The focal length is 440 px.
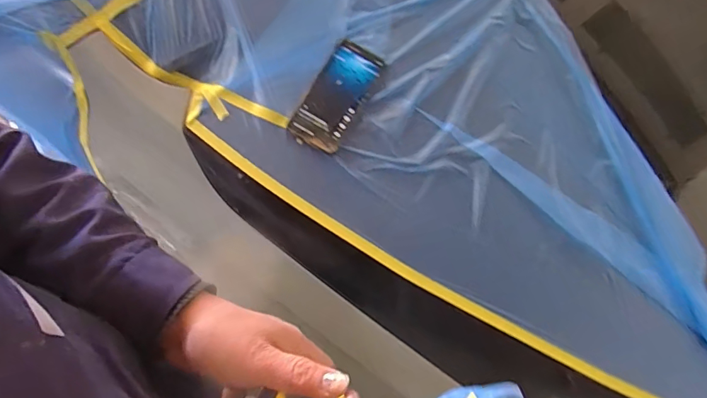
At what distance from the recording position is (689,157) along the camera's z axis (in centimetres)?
196.4

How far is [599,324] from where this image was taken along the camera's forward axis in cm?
61.7

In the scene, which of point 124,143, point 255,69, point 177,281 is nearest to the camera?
point 177,281

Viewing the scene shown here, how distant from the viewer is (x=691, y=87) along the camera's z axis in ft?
6.45

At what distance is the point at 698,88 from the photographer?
6.477ft

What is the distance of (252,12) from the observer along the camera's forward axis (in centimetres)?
61.7

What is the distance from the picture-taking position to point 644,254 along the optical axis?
2.040ft

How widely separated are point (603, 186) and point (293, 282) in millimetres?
502

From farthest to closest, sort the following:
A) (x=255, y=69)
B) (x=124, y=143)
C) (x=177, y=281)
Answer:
1. (x=124, y=143)
2. (x=255, y=69)
3. (x=177, y=281)

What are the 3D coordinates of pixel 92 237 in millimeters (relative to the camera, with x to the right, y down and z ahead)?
(-195, 29, 332)

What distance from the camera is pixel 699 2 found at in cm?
192.0

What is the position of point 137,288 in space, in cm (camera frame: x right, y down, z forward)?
(-16.0, 6.6, 32.8)

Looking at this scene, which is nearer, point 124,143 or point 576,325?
point 576,325

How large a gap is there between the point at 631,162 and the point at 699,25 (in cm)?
182.6

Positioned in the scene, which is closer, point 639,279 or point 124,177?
point 639,279

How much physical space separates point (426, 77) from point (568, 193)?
0.27 meters

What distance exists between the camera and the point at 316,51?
0.63 meters

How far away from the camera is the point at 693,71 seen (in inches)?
77.29

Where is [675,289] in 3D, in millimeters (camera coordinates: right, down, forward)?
(453, 127, 623)

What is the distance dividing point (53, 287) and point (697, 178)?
2412mm

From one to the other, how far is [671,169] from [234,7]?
204.5cm

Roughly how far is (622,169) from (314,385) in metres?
0.58

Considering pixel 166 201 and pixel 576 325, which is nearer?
pixel 576 325
